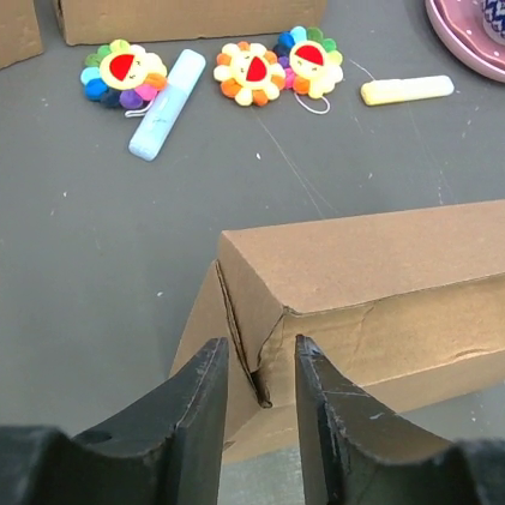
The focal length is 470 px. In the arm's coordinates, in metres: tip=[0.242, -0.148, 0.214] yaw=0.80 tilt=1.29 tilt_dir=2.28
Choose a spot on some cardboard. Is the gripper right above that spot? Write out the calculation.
Cardboard: at (86, 20)
Spot straight below the gripper: (255, 353)
Offset right in the picture ≈ -0.104 m
Offset up in the picture ≈ 0.317 m
Picture right, in the arm's axes = (cos(yaw), sin(yaw)) = (cos(0.80), sin(0.80)) = (0.697, 0.717)
Picture up, in the arm's axes = (-sin(yaw), cos(yaw)) = (-0.717, 0.697)
Move = offset right × picture right + offset up × picture up = -0.104 × (0.697, 0.717) + 0.317 × (-0.717, 0.697) = (-0.300, 0.146) m
Target = tip + move = (0.242, -0.148) + (-0.300, 0.146) = (-0.058, -0.002) m
Length of the move = √((-0.300)² + 0.146²) = 0.334 m
Lined up (within 0.02 m)? 0.334 ≥ 0.02, so no
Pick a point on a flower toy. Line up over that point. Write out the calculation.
Flower toy: at (248, 71)
Spot straight below the gripper: (255, 353)
Offset right in the picture ≈ 0.038 m
Offset up in the picture ≈ 0.311 m
Picture right, in the arm's axes = (cos(yaw), sin(yaw)) = (cos(0.80), sin(0.80)) = (0.697, 0.717)
Picture up, in the arm's axes = (-sin(yaw), cos(yaw)) = (-0.717, 0.697)
Move = offset right × picture right + offset up × picture up = 0.038 × (0.697, 0.717) + 0.311 × (-0.717, 0.697) = (-0.197, 0.244) m
Target = tip + move = (0.242, -0.148) + (-0.197, 0.244) = (0.045, 0.096) m
Length of the move = √((-0.197)² + 0.244²) = 0.314 m
Lined up before the move (within 0.02 m)? 0.314 ≥ 0.02, so no
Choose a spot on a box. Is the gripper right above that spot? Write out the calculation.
Box: at (431, 305)
Spot straight below the gripper: (255, 353)
Offset right in the picture ≈ 0.074 m
Offset up in the picture ≈ 0.027 m
Picture right, in the arm's axes = (cos(yaw), sin(yaw)) = (cos(0.80), sin(0.80)) = (0.697, 0.717)
Picture up, in the arm's axes = (-sin(yaw), cos(yaw)) = (-0.717, 0.697)
Move = offset right × picture right + offset up × picture up = 0.074 × (0.697, 0.717) + 0.027 × (-0.717, 0.697) = (0.032, 0.072) m
Target = tip + move = (0.242, -0.148) + (0.032, 0.072) = (0.274, -0.076) m
Length of the move = √(0.032² + 0.072²) = 0.079 m
Lined up (within 0.02 m)? 0.079 ≥ 0.02, so no
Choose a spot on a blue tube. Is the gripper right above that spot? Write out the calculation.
Blue tube: at (152, 131)
Spot straight below the gripper: (255, 353)
Offset right in the picture ≈ -0.040 m
Offset up in the picture ≈ 0.229 m
Picture right, in the arm's axes = (cos(yaw), sin(yaw)) = (cos(0.80), sin(0.80)) = (0.697, 0.717)
Picture up, in the arm's axes = (-sin(yaw), cos(yaw)) = (-0.717, 0.697)
Move = offset right × picture right + offset up × picture up = -0.040 × (0.697, 0.717) + 0.229 × (-0.717, 0.697) = (-0.192, 0.131) m
Target = tip + move = (0.242, -0.148) + (-0.192, 0.131) = (0.050, -0.017) m
Length of the move = √((-0.192)² + 0.131²) = 0.232 m
Lined up (within 0.02 m)? 0.232 ≥ 0.02, so no
